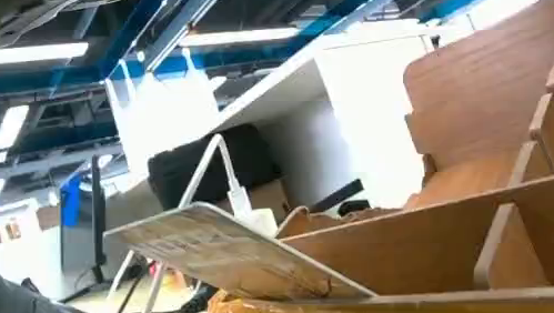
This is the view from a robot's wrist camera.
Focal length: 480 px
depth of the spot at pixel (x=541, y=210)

about 9.7 centimeters

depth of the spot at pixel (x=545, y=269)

about 10.0 centimeters

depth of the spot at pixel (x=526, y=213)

about 9.8 centimeters

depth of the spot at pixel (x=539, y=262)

about 10.0 centimeters

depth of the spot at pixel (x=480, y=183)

about 20.4 centimeters

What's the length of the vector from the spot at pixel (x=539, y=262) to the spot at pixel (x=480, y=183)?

about 11.0 centimeters

